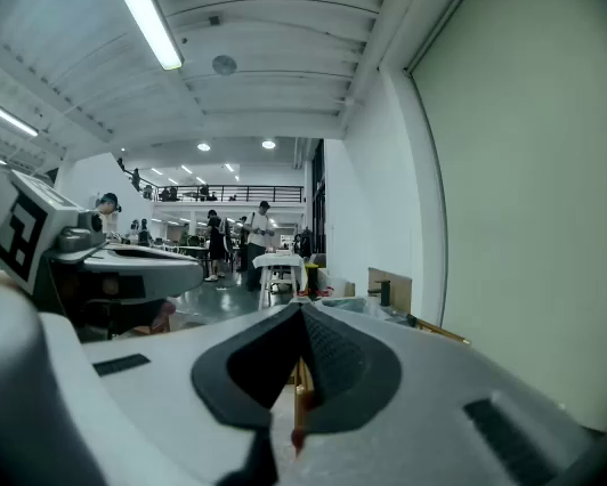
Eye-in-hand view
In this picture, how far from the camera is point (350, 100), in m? 1.450
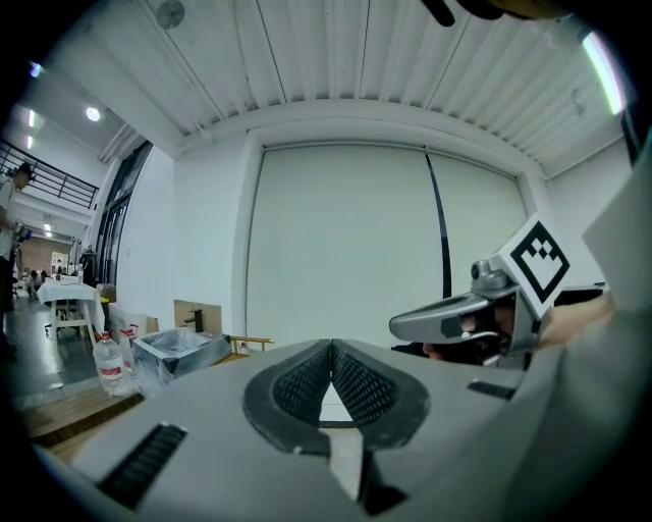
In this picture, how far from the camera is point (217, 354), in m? 0.806
